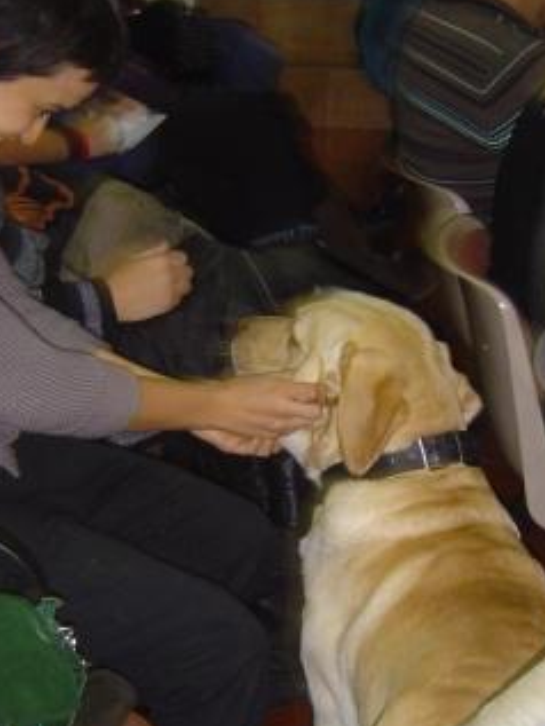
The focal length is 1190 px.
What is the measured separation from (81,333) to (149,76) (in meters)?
1.28

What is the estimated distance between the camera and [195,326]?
2267 millimetres

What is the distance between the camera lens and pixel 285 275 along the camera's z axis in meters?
2.45

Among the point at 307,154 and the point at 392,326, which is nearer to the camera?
the point at 392,326

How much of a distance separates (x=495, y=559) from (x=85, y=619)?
21.3 inches

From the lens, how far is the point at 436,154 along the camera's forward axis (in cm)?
273

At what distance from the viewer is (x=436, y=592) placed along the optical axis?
4.69ft

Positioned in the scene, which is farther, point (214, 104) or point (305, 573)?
point (214, 104)

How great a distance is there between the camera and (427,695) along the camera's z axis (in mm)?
1231

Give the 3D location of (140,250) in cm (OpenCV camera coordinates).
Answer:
(-25, -21, 225)

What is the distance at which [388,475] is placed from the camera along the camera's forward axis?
1606mm

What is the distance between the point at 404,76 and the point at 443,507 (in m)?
1.40

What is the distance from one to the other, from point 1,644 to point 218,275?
1199 millimetres

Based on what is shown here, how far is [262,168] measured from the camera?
2.71 metres

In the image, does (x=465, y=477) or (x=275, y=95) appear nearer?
(x=465, y=477)

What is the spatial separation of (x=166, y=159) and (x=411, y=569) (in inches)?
58.0

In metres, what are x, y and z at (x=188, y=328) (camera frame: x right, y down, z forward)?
(-0.16, -0.06, 2.27)

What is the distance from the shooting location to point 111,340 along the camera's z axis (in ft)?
6.83

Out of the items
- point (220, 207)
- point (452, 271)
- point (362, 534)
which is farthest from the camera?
point (220, 207)

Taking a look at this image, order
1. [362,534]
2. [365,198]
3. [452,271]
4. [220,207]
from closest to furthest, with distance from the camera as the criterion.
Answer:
[362,534] < [452,271] < [220,207] < [365,198]

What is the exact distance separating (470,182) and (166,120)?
70 cm

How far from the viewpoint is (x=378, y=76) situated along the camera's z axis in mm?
2980

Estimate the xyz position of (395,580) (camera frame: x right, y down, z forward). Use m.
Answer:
(0.16, 0.28, 1.49)
